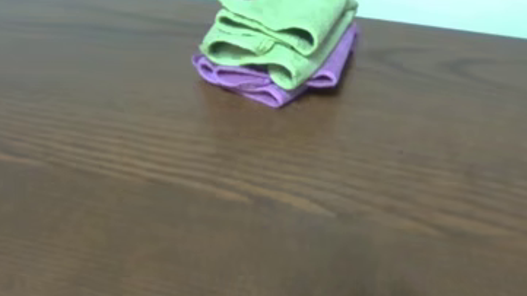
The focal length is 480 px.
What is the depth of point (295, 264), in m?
0.30
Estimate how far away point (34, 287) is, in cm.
27.7
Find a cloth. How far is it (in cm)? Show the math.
Position in the image: (282, 24)
Endpoints: (218, 14), (333, 46)
Size in pixels = sqrt((333 - 218)**2 + (46 - 14)**2) = 119 px
Real size ~ 10.8 cm
Depth = focal length * real size / size in pixels = 480 * 10.8 / 119 = 43.6 cm
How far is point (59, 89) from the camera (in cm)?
44.1
